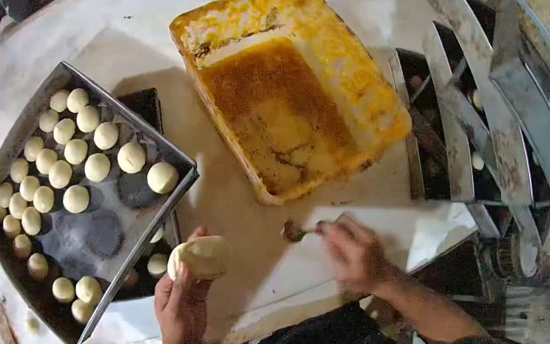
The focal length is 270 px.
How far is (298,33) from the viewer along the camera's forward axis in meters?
0.550

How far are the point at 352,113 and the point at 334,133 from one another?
0.060 metres

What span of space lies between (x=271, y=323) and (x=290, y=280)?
0.101 metres

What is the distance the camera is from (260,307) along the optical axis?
0.484m

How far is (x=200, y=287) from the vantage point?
30.2cm

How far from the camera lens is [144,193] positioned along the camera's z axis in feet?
1.414

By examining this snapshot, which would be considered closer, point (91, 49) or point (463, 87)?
point (463, 87)

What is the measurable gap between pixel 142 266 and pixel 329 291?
0.383m

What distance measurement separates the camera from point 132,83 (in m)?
0.509

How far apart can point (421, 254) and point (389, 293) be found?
1.030ft

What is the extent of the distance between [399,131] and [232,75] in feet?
1.185

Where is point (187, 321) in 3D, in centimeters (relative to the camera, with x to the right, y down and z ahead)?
(-10.8, 18.3, 28.0)

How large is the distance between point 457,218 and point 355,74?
0.438 m

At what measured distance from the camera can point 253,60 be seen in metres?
0.567

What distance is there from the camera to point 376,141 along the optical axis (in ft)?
1.611

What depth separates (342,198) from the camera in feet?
1.814

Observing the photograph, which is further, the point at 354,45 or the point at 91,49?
the point at 91,49

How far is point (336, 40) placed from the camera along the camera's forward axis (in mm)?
462

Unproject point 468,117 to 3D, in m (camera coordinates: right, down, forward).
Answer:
(0.330, -0.105, 0.360)

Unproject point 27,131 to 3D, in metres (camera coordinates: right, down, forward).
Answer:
(-0.536, -0.117, 0.387)
